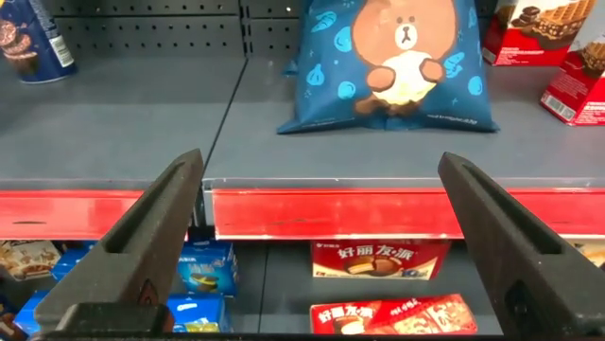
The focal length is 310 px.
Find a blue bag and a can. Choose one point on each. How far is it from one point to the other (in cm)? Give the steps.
Blue bag: at (391, 77), depth ≈ 26.6 cm
Can: at (32, 43), depth ≈ 36.6 cm
Difference in the image plane ≈ 41.0 cm
Depth difference = 36.6 - 26.6 = 10.0 cm
Distance = √(difference in the image plane² + depth difference²) = √(41.0² + 10.0²) = 42.2 cm
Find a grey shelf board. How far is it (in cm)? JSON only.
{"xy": [295, 290], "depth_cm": 62.2}
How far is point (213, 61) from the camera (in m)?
0.456
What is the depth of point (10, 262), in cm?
59.8
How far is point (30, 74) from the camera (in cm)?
38.4
